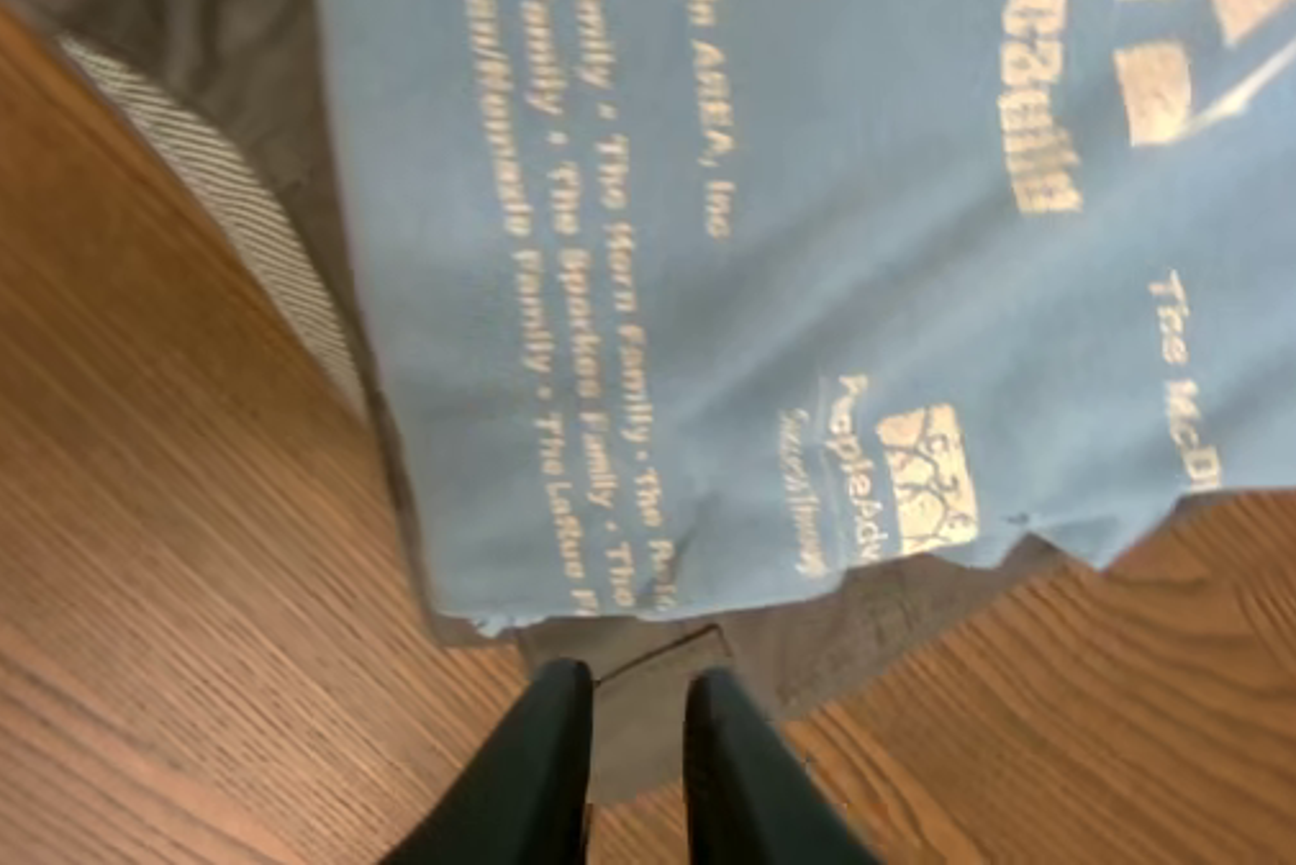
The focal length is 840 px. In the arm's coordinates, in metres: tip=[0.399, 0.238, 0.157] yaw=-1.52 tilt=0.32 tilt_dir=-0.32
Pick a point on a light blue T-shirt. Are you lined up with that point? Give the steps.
Light blue T-shirt: at (899, 250)
Going straight down, the gripper lands at: (598, 523)
Offset right in the picture ≈ 0.054 m
Offset up in the picture ≈ 0.052 m
Picture right, in the arm's axes = (cos(yaw), sin(yaw)) = (cos(-1.52), sin(-1.52)) = (0.051, -0.999)
Picture up, in the arm's axes = (-sin(yaw), cos(yaw)) = (0.999, 0.051)
Move = offset right · picture right + offset up · picture up = 0.054 · (0.051, -0.999) + 0.052 · (0.999, 0.051) = (0.055, -0.051) m
Target = tip + move = (0.399, 0.238) + (0.055, -0.051) = (0.454, 0.187) m
Distance to move = √(0.055² + (-0.051)²) = 0.075 m
Lined up (within 0.02 m)? 0.075 ≥ 0.02, so no
